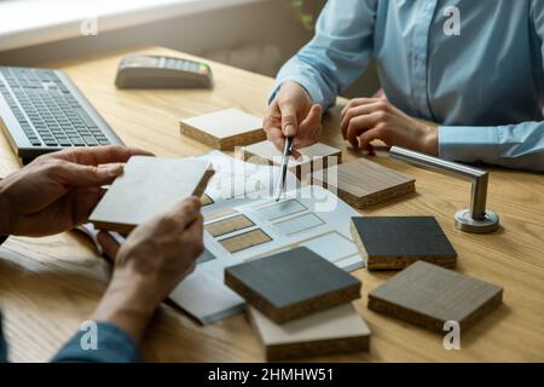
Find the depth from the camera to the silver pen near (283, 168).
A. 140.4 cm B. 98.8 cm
A.
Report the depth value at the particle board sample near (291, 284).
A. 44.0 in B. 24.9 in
A.
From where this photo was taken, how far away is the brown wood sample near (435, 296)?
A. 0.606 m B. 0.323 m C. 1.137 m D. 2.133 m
C.
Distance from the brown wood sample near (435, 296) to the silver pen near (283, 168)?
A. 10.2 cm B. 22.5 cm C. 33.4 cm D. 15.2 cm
C.
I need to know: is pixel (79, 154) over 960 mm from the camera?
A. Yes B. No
A.
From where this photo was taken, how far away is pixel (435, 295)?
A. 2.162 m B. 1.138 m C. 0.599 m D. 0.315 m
B.
